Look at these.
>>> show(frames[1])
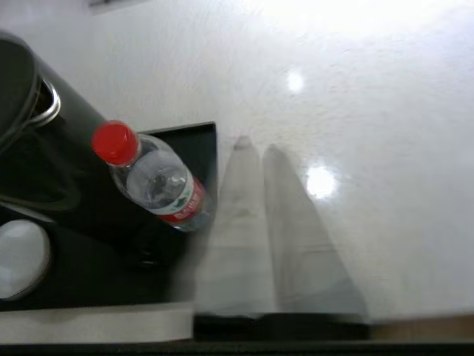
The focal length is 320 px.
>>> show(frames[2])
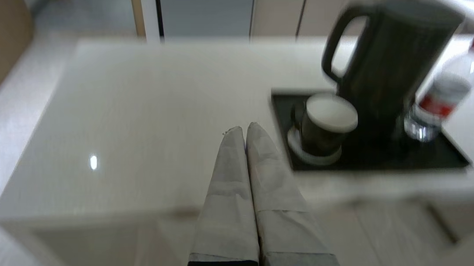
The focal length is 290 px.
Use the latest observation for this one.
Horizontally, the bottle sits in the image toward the right.
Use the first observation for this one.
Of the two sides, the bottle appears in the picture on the left.
